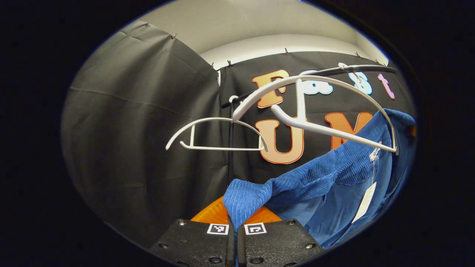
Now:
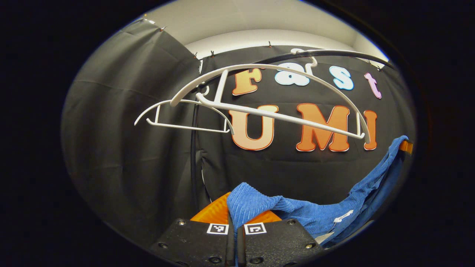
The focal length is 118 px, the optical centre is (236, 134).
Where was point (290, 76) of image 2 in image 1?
[314, 85]
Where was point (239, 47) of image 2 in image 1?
[256, 56]
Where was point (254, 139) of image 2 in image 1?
[284, 153]
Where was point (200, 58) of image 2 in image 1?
[217, 68]
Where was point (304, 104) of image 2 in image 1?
[331, 113]
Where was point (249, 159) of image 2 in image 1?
[279, 173]
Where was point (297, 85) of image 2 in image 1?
[321, 94]
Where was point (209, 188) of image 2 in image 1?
hidden
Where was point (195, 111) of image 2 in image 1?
[230, 129]
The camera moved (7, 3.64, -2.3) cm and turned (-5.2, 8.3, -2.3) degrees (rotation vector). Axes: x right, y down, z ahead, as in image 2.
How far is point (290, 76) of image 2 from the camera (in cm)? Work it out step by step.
In image 1: (314, 85)
Lens distortion: too large to triangulate
Depth by eye ≈ 61.5 cm
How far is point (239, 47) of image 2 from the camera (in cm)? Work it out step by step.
In image 1: (256, 56)
Lens distortion: too large to triangulate
Depth by eye ≈ 79.7 cm
